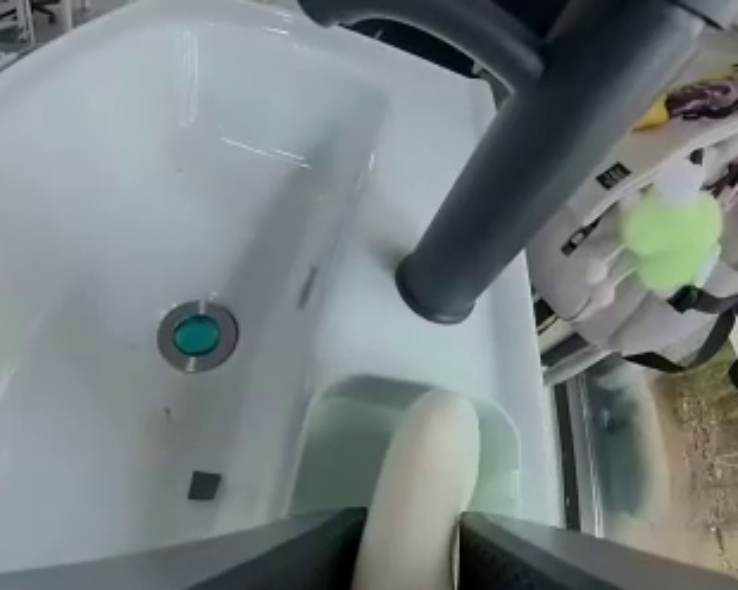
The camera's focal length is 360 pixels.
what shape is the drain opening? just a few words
round, like a circle

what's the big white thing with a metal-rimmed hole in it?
it's a sink basin with a drain.

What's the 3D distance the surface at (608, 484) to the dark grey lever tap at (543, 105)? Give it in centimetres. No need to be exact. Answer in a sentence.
The straight-line distance between the surface at (608, 484) and the dark grey lever tap at (543, 105) is 116 cm.

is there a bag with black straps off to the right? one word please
yes

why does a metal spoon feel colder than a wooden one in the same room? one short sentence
metal conducts heat away from your hand faster than wood does.

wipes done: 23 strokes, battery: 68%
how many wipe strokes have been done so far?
23 wipe strokes have been done so far.

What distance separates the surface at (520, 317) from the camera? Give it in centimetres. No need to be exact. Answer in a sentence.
From the look of it, the surface at (520, 317) is 19 cm from the camera.

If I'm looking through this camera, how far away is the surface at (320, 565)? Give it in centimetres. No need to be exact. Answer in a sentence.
The surface at (320, 565) has a depth from the camera of 8 cm.

